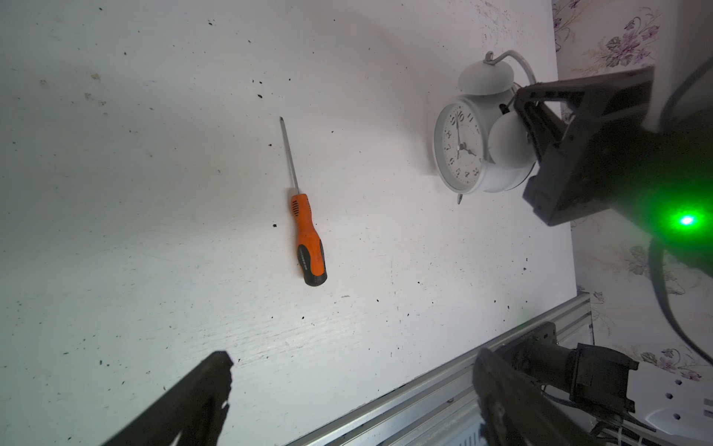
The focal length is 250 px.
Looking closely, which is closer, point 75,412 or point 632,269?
point 75,412

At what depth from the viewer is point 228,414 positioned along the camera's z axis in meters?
0.213

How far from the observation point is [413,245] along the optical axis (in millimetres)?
331

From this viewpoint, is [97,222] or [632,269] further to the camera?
[632,269]

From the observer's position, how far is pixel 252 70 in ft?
0.780

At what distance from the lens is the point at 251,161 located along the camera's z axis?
0.765 feet

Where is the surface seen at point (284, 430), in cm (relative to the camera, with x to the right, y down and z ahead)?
(-6.4, 18.6, 23.6)

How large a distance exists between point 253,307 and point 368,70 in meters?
0.282

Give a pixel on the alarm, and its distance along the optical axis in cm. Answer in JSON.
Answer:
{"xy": [459, 151], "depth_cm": 28.8}

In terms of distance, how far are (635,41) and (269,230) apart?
0.859m

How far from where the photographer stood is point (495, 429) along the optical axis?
0.271ft

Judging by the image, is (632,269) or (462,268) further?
(632,269)

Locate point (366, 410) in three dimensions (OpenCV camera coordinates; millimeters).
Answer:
(17, 204, 287)

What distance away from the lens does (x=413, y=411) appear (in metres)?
0.318

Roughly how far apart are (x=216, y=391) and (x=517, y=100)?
25.8 centimetres

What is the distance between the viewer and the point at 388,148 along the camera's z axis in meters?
0.318

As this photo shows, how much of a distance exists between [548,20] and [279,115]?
72.1 centimetres

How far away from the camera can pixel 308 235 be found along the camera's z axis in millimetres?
237
